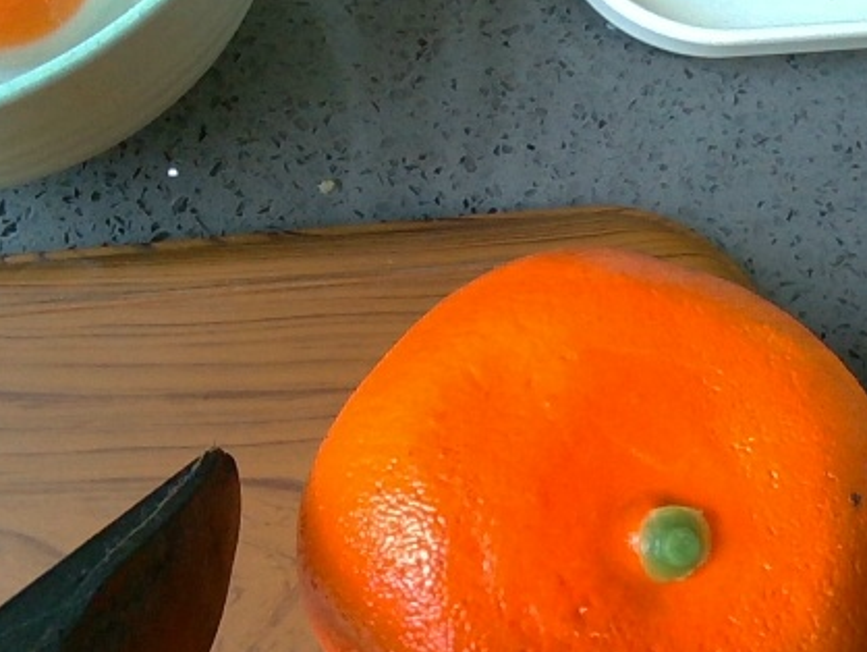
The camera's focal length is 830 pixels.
Relative to my fingertips, how far to the side is the wooden board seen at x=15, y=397? (in inches)

3.5 to the left

Relative to my fingertips, how far to the side is the orange seen at x=604, y=518? (in inches)

0.1 to the right

Quick check: fingertips to the wooden board, along the approach axis, how far? (in inches) Leave out the unit.

1.4

